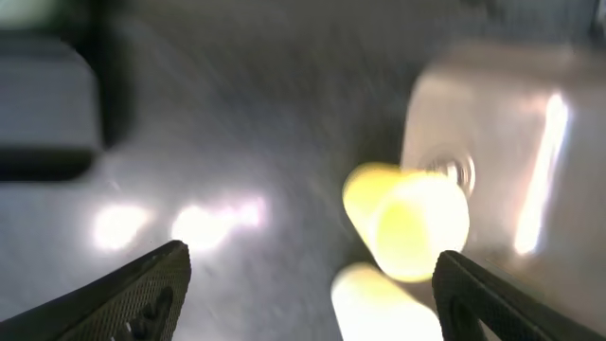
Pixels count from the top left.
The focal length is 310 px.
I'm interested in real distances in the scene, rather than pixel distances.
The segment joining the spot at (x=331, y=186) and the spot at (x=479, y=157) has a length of 6.7 inches.
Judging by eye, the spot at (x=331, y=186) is 11.4 inches from the camera.
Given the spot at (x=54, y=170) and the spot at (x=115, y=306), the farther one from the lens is the spot at (x=54, y=170).
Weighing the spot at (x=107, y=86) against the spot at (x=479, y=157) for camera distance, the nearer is the spot at (x=107, y=86).
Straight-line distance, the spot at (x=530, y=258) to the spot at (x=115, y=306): 17.9 inches.
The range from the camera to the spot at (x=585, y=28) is 12.8 inches.
